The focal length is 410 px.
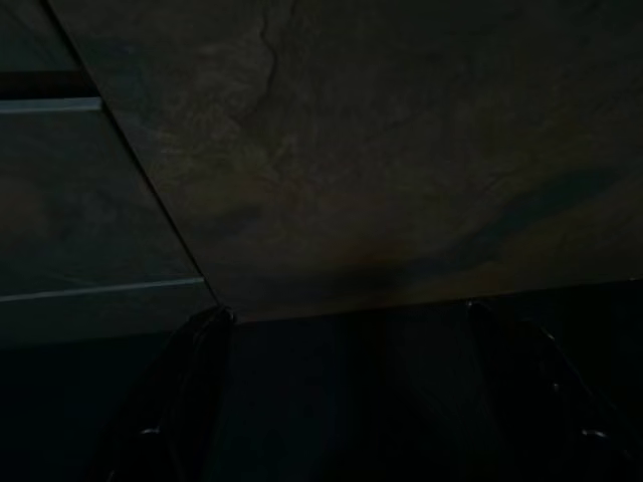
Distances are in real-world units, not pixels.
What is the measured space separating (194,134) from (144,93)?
33mm

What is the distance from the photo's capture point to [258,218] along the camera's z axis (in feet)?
0.994

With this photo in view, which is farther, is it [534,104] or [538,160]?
[538,160]

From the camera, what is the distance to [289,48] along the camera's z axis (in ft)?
0.542

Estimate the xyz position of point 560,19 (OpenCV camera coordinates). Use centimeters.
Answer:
(9.8, -9.2, 16.7)

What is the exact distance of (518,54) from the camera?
18.2 cm

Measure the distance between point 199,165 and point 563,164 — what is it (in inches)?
9.60

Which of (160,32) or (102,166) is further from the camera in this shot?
(102,166)

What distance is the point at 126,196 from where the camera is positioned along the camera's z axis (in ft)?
0.826

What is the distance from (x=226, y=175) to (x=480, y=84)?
0.148 metres

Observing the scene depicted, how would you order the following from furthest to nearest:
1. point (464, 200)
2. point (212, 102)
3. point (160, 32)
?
point (464, 200) → point (212, 102) → point (160, 32)

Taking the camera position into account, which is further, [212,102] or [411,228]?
[411,228]

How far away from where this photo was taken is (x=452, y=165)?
0.265m

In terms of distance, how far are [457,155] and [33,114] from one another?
0.747 ft

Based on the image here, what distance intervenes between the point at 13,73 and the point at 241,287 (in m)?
0.320

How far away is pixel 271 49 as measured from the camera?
0.540 ft

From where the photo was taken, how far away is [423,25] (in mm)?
162

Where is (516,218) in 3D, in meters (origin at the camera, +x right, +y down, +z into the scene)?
(0.176, -0.020, 0.369)

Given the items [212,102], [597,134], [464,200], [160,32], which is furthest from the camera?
[464,200]

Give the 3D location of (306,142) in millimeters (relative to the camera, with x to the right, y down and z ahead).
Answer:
(-10, -54, 223)

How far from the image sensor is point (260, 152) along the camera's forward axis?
0.227m

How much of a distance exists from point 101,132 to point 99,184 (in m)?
0.051

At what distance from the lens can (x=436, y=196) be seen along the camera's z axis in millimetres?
304
